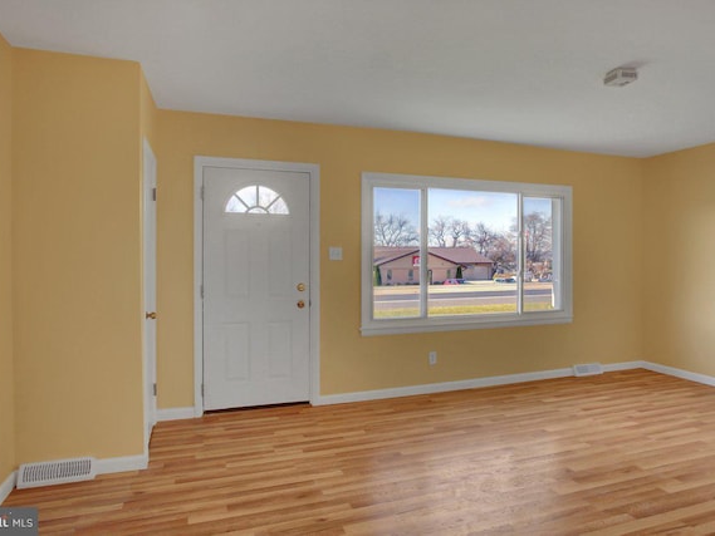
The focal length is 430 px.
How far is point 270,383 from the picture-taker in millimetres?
3861

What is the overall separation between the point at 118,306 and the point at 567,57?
315cm

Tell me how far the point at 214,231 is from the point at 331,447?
2.00 m

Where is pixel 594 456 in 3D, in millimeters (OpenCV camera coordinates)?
(1626, 1292, 2976)

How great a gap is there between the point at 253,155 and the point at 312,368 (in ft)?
6.50

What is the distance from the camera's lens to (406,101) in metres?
3.36

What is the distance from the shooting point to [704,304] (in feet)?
15.6

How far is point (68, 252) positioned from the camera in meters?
2.60

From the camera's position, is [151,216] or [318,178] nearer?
[151,216]

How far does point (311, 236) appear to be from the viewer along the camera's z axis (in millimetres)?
3945

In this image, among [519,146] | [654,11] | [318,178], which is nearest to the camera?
[654,11]

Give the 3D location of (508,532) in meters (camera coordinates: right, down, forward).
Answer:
(0.74, 1.30, 2.12)

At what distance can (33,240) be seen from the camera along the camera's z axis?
2542 millimetres

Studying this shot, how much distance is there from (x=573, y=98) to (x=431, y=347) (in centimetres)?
251

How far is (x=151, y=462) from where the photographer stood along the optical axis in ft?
9.27

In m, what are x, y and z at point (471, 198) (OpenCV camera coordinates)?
(1.21, -0.73, 4.59)

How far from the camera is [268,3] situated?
81.3 inches

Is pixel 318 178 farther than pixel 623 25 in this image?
Yes

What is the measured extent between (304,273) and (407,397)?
1577 mm

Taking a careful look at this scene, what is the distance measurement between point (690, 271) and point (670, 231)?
1.67ft

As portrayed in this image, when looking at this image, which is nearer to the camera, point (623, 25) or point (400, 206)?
point (623, 25)

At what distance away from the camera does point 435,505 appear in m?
2.36

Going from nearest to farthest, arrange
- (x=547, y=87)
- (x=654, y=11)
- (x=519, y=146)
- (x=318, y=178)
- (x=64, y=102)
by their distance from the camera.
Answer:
(x=654, y=11), (x=64, y=102), (x=547, y=87), (x=318, y=178), (x=519, y=146)
